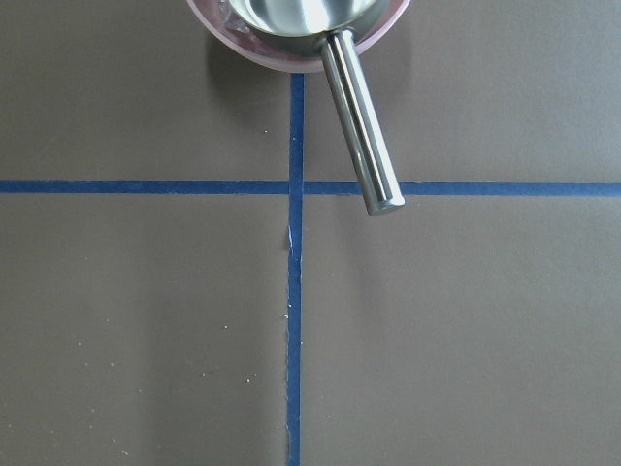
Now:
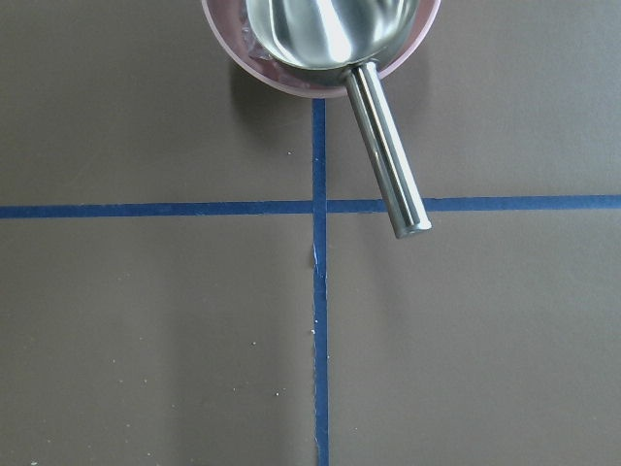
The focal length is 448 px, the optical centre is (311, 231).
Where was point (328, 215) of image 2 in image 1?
[304, 196]
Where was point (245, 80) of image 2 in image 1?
[220, 52]
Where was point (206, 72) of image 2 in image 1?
[181, 45]
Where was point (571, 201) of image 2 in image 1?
[552, 187]
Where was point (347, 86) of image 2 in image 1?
[323, 56]
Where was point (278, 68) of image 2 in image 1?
[255, 41]
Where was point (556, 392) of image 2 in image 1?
[532, 381]
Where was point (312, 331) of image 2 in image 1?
[286, 316]
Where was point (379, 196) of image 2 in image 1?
[355, 175]
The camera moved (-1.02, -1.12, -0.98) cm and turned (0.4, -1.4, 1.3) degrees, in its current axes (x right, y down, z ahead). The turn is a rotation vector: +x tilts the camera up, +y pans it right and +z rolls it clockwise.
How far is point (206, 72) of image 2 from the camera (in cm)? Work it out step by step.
Same point in image 1: (181, 45)
Lens distortion: small
Corrected for the turn = (181, 45) rotated by (-0.4, 1.4, -1.3) degrees = (189, 53)
Disparity in y = 53 − 72 = -19 px
Pixels from centre = 53 − 231 = -178 px
Depth = (focal length × move down − pixels from centre × move ahead) ÷ disparity = (448 × (-1.12) − (-178) × (-0.98)) ÷ (-19) = (-501.76 − 174.44) ÷ (-19) = -676.2 ÷ (-19) = 35.6 cm
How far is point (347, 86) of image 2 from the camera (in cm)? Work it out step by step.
Same point in image 1: (323, 56)
Lens distortion: small
Corrected for the turn = (323, 56) rotated by (-0.4, 1.4, -1.3) degrees = (330, 59)
Disparity in y = 59 − 86 = -27 px
Pixels from centre = 59 − 231 = -172 px
Depth = (focal length × move down − pixels from centre × move ahead) ÷ disparity = (448 × (-1.12) − (-172) × (-0.98)) ÷ (-27) = (-501.76 − 168.56) ÷ (-27) = -670.32 ÷ (-27) = 24.8 cm
